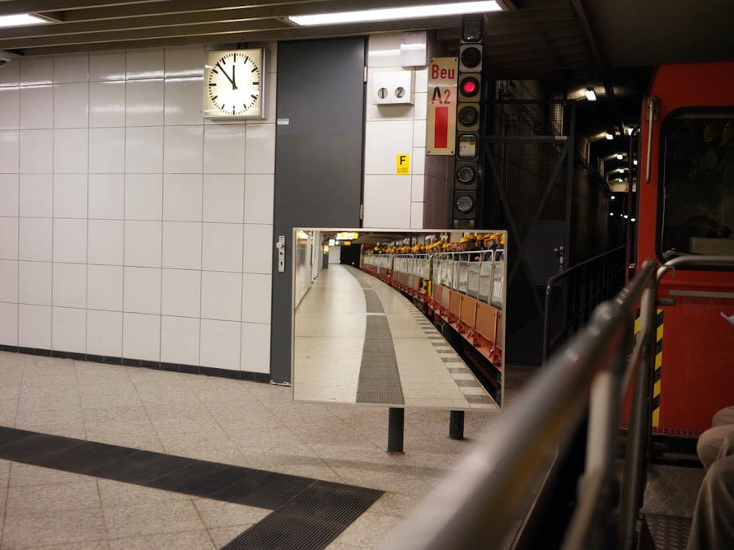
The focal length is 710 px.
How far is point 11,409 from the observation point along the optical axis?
229 inches

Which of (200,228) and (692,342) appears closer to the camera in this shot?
(692,342)

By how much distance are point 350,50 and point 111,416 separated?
386 centimetres

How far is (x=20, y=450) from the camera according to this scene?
4729mm

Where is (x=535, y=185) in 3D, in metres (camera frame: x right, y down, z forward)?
(2.05, -1.08, 8.51)

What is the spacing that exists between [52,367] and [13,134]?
2762mm

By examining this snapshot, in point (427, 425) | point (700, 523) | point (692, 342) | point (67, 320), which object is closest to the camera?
point (700, 523)

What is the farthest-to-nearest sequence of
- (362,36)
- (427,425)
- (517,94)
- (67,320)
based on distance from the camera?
(517,94) > (67,320) > (362,36) > (427,425)

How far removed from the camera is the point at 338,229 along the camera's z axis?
446cm

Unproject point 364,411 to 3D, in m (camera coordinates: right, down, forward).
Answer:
(-0.02, 1.14, 5.91)

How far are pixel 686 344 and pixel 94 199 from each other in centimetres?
631

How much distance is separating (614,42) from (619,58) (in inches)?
29.3

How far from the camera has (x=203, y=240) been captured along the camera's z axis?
23.9ft

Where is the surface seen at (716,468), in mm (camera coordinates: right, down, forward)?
(1121, 620, 2243)

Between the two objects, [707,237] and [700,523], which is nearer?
[700,523]

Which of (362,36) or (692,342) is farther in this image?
(362,36)

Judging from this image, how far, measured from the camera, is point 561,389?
0.64 metres

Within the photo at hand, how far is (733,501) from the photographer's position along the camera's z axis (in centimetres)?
218

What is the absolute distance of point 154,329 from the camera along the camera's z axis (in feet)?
24.9

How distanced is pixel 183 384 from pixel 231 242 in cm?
147

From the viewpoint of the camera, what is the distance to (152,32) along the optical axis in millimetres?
6696

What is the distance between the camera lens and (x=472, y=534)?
460mm

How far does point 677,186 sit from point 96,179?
6083 millimetres
